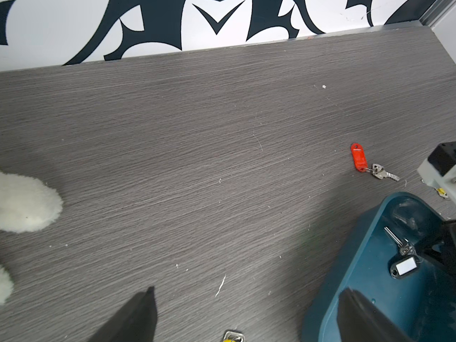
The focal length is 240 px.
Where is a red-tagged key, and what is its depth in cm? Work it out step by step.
Location: (356, 148)
Endpoints: (355, 143), (363, 172)
Size in pixels = √((363 - 355)² + (172 - 143)²) = 30 px
Actual size ≈ 5.0 cm
Depth = focal length · actual size / size in pixels = 240 · 5.0 / 30 = 40.0 cm
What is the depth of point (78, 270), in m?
0.260
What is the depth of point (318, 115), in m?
0.428
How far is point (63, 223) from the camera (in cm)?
27.2
